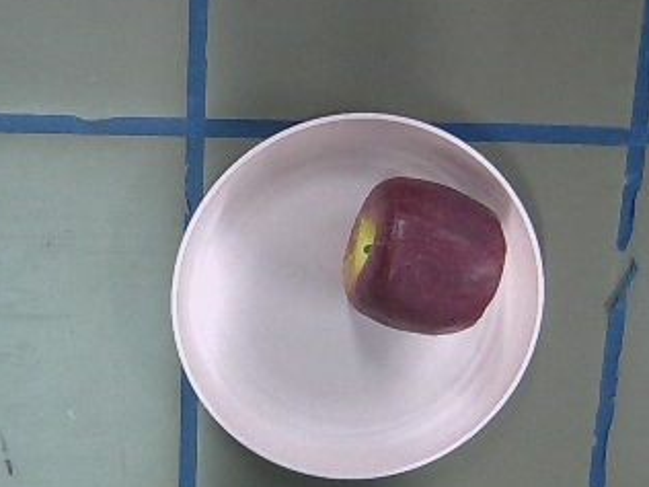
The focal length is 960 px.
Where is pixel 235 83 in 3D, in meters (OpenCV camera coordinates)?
(-0.047, -0.084, 0.509)

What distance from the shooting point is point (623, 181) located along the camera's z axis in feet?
1.792

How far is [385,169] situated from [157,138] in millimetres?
122

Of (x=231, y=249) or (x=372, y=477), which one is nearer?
(x=231, y=249)

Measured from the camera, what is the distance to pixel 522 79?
52.9cm

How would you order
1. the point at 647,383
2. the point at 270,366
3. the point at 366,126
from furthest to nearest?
the point at 647,383 > the point at 270,366 > the point at 366,126

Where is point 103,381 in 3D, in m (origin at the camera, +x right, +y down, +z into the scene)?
(-0.123, 0.077, 0.526)

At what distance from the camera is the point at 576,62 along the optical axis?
53.2 centimetres

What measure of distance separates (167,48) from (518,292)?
22.7 cm

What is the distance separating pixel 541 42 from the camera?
52.7cm

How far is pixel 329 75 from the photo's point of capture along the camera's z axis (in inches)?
20.29

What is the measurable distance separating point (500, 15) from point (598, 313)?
0.174 meters

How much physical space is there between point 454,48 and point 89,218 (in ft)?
0.702

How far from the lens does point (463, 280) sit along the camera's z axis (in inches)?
18.15

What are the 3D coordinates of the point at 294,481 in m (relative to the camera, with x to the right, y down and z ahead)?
(-0.017, 0.138, 0.550)

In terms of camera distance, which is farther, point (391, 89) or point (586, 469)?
point (586, 469)

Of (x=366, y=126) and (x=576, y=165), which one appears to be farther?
(x=576, y=165)

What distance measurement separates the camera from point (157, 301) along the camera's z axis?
522 millimetres

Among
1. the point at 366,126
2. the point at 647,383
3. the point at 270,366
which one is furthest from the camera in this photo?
the point at 647,383

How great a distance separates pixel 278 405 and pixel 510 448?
139mm

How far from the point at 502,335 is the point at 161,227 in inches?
7.65

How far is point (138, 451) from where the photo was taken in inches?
21.06

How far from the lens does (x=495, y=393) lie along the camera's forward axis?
1.738ft
